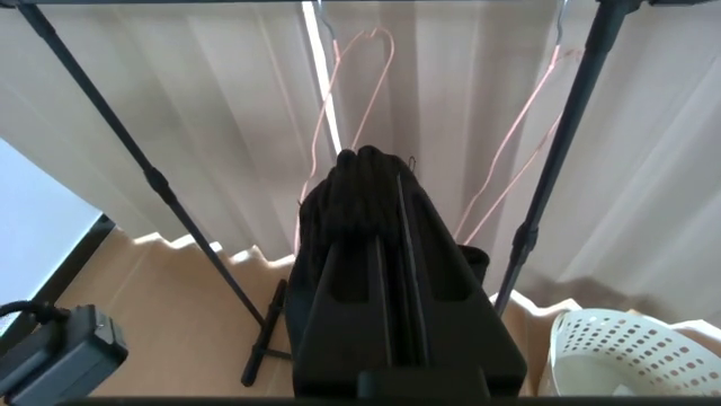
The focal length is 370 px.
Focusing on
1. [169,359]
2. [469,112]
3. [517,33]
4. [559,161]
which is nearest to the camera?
[559,161]

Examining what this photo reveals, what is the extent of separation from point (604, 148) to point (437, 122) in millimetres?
335

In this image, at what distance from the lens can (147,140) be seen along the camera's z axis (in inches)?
43.08

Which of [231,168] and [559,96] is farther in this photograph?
[231,168]

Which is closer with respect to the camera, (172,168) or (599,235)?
(599,235)

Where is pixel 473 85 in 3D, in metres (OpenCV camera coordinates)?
(0.217, -0.224, 0.700)

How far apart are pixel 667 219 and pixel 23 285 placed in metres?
2.153

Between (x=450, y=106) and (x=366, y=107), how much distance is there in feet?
0.576

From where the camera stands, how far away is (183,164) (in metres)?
1.149

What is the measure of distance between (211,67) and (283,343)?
99.1 cm

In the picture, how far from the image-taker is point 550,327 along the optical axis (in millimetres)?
1285

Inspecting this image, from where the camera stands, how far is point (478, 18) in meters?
0.596

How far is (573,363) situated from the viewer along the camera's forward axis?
1157 mm

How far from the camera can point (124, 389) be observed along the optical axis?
1317mm

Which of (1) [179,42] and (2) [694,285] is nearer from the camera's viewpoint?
(1) [179,42]

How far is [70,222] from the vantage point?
1618mm

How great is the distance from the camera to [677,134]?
2.162 ft

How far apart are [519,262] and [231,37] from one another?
2.260 feet

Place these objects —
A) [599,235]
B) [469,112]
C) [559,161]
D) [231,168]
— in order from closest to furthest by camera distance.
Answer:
1. [559,161]
2. [469,112]
3. [599,235]
4. [231,168]

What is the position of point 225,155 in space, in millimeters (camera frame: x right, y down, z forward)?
(-382, -137, 1048)

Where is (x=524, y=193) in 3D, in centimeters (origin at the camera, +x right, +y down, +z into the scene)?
(38.1, -2.2, 85.1)

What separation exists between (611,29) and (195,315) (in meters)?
1.587

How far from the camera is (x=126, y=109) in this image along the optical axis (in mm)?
1005
